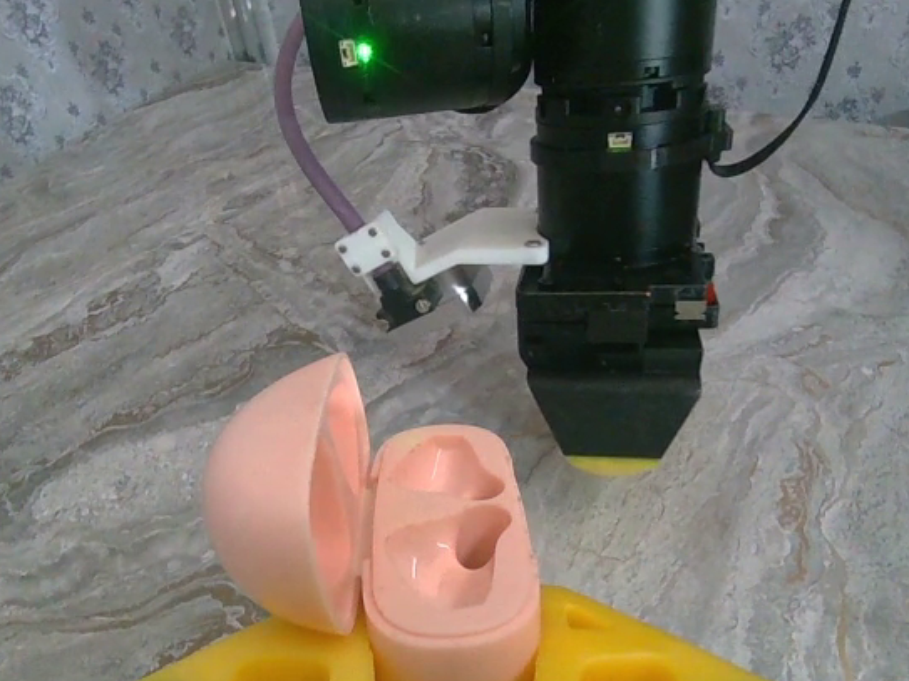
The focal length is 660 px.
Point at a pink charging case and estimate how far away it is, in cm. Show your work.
Position in the image: (421, 531)
Edge pixels: (250, 403), (533, 664)
Size in the image = √((533 - 250)² + (664 - 403)²) = 385 px
Real size ≈ 4.4 cm
Distance from the camera = focal length · real size / size in the image = 660 · 4.4 / 385 = 7.5 cm
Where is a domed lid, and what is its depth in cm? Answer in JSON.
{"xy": [290, 457], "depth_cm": 7.0}
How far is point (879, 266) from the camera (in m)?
0.397
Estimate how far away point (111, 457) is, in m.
0.324
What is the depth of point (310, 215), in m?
0.480
